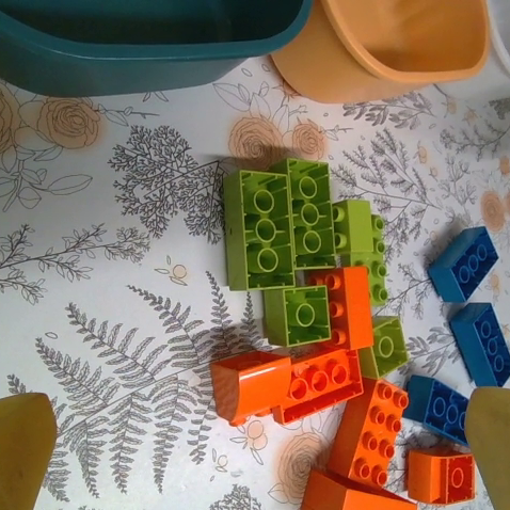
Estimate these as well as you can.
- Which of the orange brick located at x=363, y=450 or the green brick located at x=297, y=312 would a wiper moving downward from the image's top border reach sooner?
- The green brick
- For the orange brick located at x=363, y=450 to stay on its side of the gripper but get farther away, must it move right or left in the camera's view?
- Right
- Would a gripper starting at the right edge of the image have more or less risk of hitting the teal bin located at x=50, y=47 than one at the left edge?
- Less
